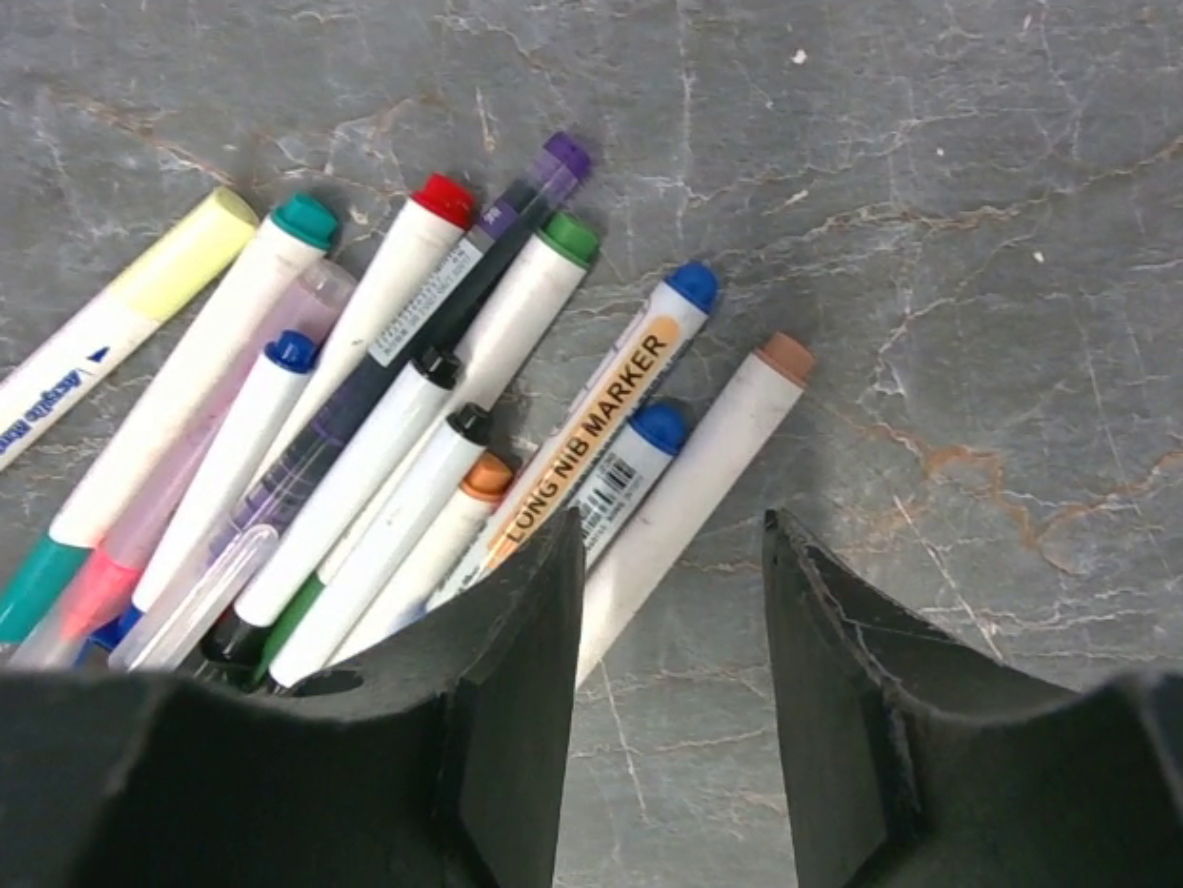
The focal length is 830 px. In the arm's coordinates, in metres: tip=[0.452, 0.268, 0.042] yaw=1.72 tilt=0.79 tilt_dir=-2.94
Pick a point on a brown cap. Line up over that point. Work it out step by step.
Brown cap: at (486, 483)
Going straight down, the gripper lands at: (678, 504)
Error right in the picture ≈ -0.040 m
Error up in the picture ≈ 0.005 m
Picture right, in the arm's axes = (cos(yaw), sin(yaw)) = (cos(1.72), sin(1.72)) = (-0.149, 0.989)
Picture up, in the arm's axes = (-sin(yaw), cos(yaw)) = (-0.989, -0.149)
Move = error right · picture right + error up · picture up = -0.040 · (-0.149, 0.989) + 0.005 · (-0.989, -0.149) = (0.001, -0.040) m
New position = tip + move = (0.452, 0.268) + (0.001, -0.040) = (0.453, 0.228) m
Distance to move = √(0.001² + (-0.040)²) = 0.040 m
Lined up before moving (within 0.02 m)? 0.040 ≥ 0.02, so no
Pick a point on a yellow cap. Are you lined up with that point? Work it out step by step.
Yellow cap: at (195, 250)
Going straight down, the gripper lands at: (678, 504)
Error right in the picture ≈ -0.099 m
Error up in the picture ≈ 0.052 m
Picture right, in the arm's axes = (cos(yaw), sin(yaw)) = (cos(1.72), sin(1.72)) = (-0.149, 0.989)
Picture up, in the arm's axes = (-sin(yaw), cos(yaw)) = (-0.989, -0.149)
Move = error right · picture right + error up · picture up = -0.099 · (-0.149, 0.989) + 0.052 · (-0.989, -0.149) = (-0.037, -0.106) m
New position = tip + move = (0.452, 0.268) + (-0.037, -0.106) = (0.415, 0.162) m
Distance to move = √((-0.037)² + (-0.106)²) = 0.112 m
Lined up (within 0.02 m)? 0.112 ≥ 0.02, so no
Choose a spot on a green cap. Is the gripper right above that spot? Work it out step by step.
Green cap: at (48, 568)
Going straight down, the gripper lands at: (678, 504)
Error right in the picture ≈ -0.139 m
Error up in the picture ≈ -0.016 m
Picture right, in the arm's axes = (cos(yaw), sin(yaw)) = (cos(1.72), sin(1.72)) = (-0.149, 0.989)
Picture up, in the arm's axes = (-sin(yaw), cos(yaw)) = (-0.989, -0.149)
Move = error right · picture right + error up · picture up = -0.139 · (-0.149, 0.989) + (-0.016) · (-0.989, -0.149) = (0.037, -0.135) m
New position = tip + move = (0.452, 0.268) + (0.037, -0.135) = (0.489, 0.133) m
Distance to move = √(0.037² + (-0.135)²) = 0.140 m
Lined up (within 0.02 m)? 0.140 ≥ 0.02, so no
